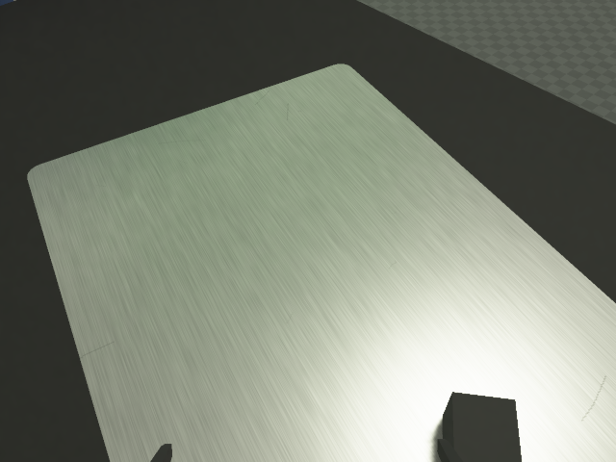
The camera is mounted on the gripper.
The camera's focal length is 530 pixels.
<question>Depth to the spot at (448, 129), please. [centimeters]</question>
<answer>I'd say 40.4 centimeters.</answer>
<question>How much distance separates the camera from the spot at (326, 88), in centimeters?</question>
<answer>Estimated at 44.4 centimeters.</answer>
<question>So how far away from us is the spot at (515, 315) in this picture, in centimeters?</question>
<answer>Somewhere near 29.6 centimeters.</answer>
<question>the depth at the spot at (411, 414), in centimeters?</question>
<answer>Maybe 26.2 centimeters.</answer>
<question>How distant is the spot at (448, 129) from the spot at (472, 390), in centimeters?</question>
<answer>About 20.9 centimeters.</answer>
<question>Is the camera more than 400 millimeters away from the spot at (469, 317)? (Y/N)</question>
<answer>N.</answer>
